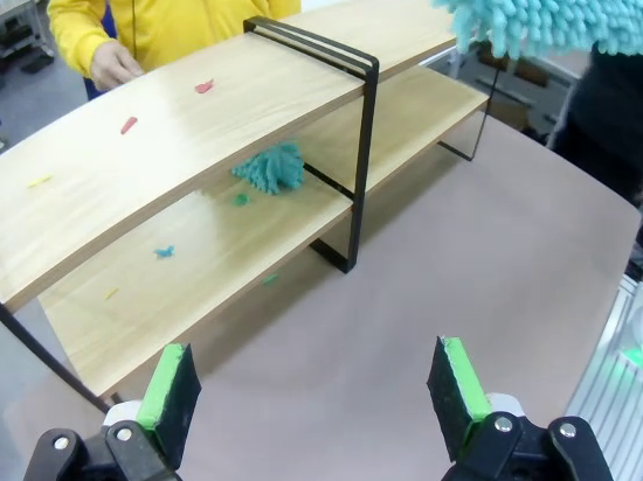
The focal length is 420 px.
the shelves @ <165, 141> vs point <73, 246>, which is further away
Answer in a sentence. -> Seen from the camera, of the shelves @ <165, 141> and point <73, 246> the further one is the shelves @ <165, 141>.
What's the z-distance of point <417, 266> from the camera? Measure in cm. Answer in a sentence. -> In this image, the depth of point <417, 266> is roughly 77 centimeters.
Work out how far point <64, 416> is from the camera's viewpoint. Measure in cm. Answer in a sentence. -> Point <64, 416> lies at roughly 51 centimeters from the camera.
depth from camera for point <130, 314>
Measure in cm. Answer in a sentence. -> The estimated depth of point <130, 314> from the camera is 46 centimeters.
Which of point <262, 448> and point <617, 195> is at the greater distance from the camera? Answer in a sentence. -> Of point <262, 448> and point <617, 195>, the one sitting further away is point <617, 195>.
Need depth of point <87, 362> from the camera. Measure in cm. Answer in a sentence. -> The photo places point <87, 362> at a depth of 41 centimeters.
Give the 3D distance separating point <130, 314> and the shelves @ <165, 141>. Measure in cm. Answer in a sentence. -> The Euclidean distance from point <130, 314> to the shelves @ <165, 141> measures 21 centimeters.
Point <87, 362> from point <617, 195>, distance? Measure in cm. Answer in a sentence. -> From point <87, 362> to point <617, 195> it is 126 centimeters.
